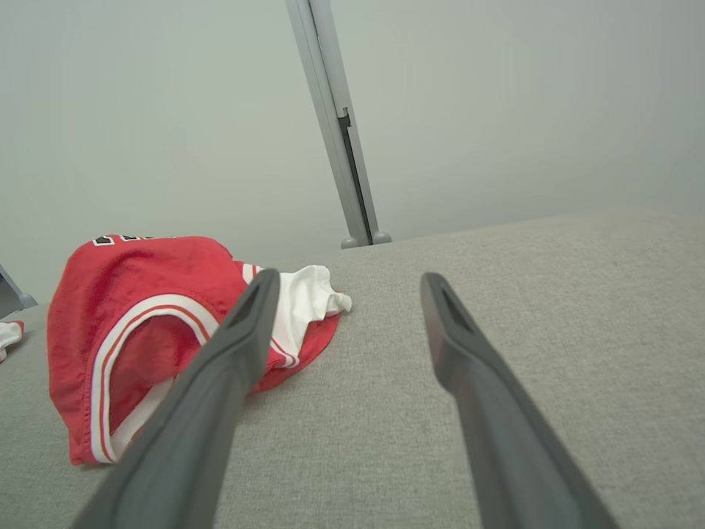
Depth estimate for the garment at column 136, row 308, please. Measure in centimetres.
24.1 centimetres
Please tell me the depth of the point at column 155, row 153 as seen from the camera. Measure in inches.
29.4 inches
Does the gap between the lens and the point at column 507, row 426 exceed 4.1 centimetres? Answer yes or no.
Yes
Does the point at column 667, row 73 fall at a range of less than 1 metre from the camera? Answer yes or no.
Yes
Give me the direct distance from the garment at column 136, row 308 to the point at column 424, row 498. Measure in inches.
8.4 inches
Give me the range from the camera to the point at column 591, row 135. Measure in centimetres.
61.7 centimetres
